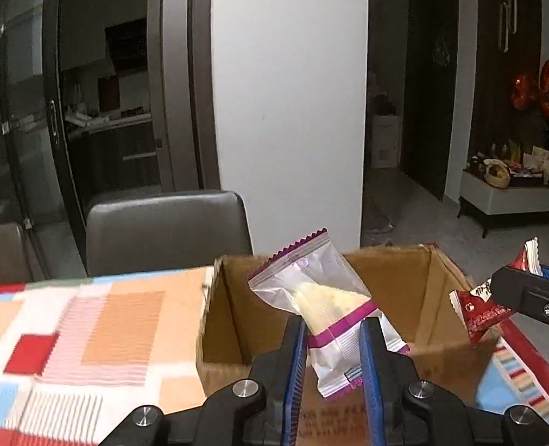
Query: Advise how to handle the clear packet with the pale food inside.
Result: Grip it gently so the food inside isn't crushed.
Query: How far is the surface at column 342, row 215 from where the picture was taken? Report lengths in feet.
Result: About 4.8 ft from the camera.
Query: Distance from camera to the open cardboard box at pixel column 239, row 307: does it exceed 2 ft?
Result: No
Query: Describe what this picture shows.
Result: A dark gripper holds a clear, purple-striped packet in front of an open cardboard box on a table with a colourful patchwork cloth, with a chair and other rooms behind.
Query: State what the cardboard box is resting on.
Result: The table with the patchwork cloth.
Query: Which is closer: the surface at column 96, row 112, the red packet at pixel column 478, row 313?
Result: Should be the red packet at pixel column 478, row 313.
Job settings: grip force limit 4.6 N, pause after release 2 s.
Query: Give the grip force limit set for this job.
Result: 4.6 N
